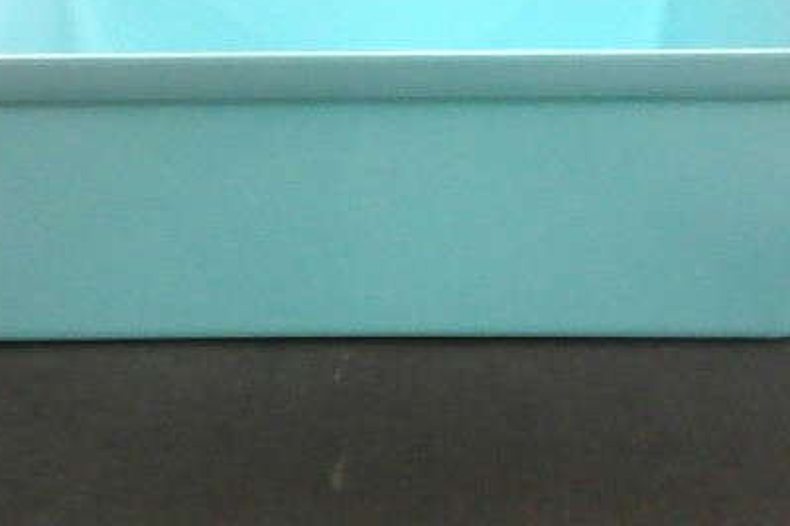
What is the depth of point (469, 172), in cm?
28.5
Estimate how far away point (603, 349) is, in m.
0.309
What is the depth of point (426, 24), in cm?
50.2
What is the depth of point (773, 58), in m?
0.265
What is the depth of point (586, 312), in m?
0.305
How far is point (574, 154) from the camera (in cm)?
28.1
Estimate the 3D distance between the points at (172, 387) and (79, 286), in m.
0.043
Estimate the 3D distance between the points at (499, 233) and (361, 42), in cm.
23.4
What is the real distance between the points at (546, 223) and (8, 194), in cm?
16.1
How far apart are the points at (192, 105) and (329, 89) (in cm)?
4.0
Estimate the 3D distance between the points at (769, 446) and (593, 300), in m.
0.065
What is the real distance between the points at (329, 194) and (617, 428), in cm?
10.8
